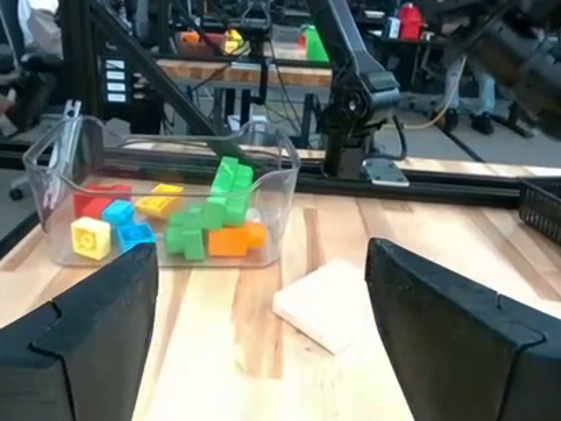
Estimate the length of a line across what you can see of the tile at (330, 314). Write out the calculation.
True size ≈ 7.3 cm
Opposite edges: (308, 274), (349, 348)
Size in the image = sqrt((349 - 308)^2 + (348 - 274)^2) = 85 px
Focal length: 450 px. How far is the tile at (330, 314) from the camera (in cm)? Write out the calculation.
Depth = focal length * true size / size in the image = 450 * 7.3 / 85 = 38.6 cm
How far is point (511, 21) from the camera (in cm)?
41.1
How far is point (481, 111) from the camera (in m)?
4.12
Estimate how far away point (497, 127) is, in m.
4.04
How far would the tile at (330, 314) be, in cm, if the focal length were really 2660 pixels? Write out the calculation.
Depth = focal length * true size / size in the image = 2660 * 7.3 / 85 = 228.4 cm
